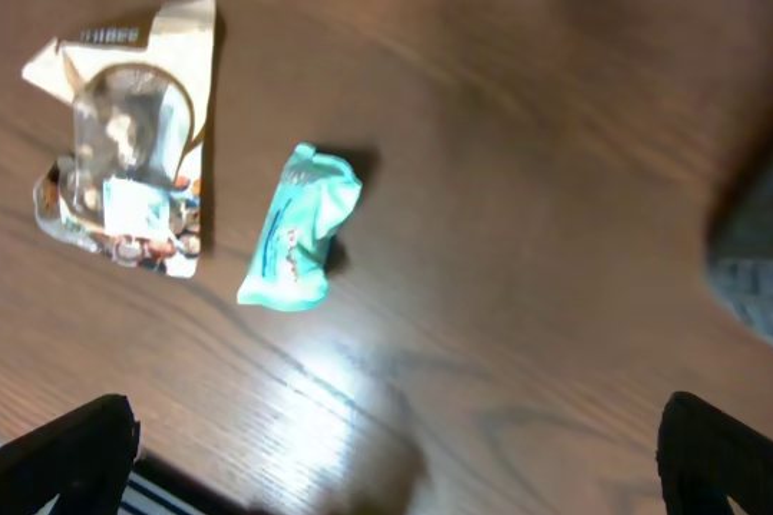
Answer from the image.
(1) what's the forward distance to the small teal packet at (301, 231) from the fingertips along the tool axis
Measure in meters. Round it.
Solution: 0.22m
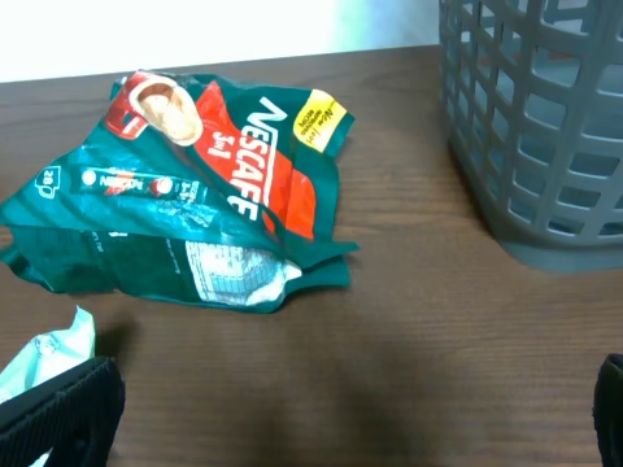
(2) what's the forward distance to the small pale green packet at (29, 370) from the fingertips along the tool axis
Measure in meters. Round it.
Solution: 0.08m
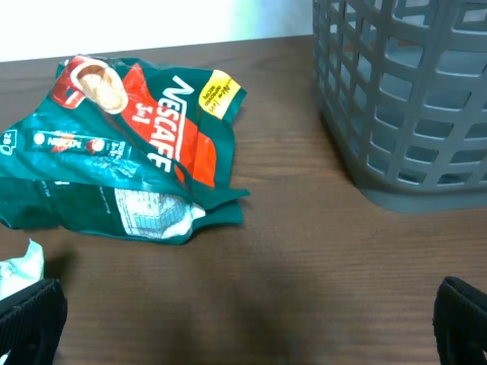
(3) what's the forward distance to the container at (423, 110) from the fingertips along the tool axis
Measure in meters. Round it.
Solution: 0.12m
